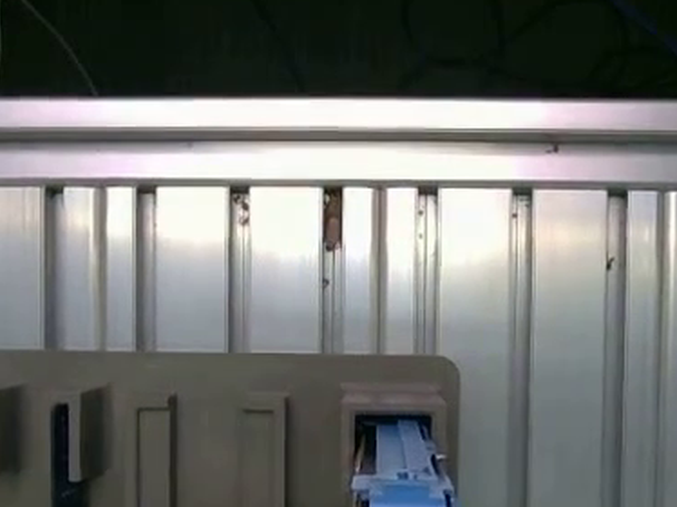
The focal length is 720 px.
Please tell me the depth of the holder located at (207, 435) as seen from the camera.
about 29 cm
Need to know if the surface at (373, 26) is further from the camera than the surface at (190, 169).
yes
Where along the depth axis is the surface at (522, 142), counting from the camera?
about 31 cm
Estimate the camera's range to the surface at (13, 459).
about 29 cm
In terms of distance from the camera, does the surface at (185, 352) exceed the surface at (362, 55)?
no
